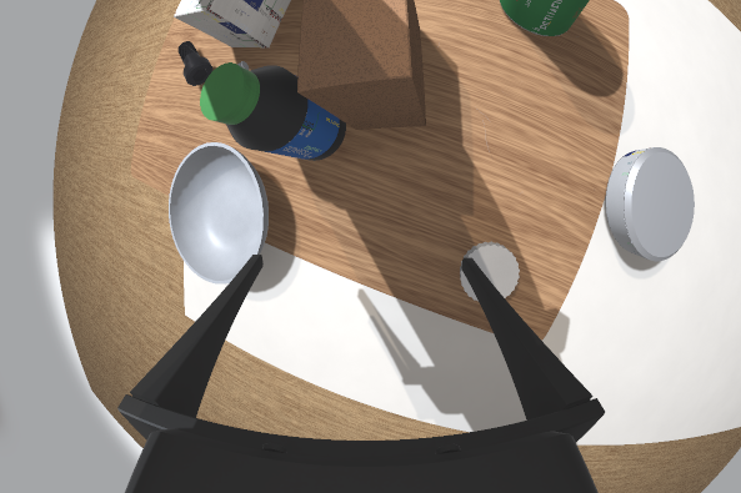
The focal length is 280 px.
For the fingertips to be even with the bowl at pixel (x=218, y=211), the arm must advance 12.1 centimetres.
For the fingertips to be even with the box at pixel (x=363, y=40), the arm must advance 1.3 centimetres.
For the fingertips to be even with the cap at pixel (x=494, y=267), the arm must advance 4.0 centimetres.
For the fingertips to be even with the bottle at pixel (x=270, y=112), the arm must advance 2.5 centimetres.
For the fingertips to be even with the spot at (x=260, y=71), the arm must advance 3.1 centimetres.
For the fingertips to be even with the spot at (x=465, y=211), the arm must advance 6.8 centimetres.
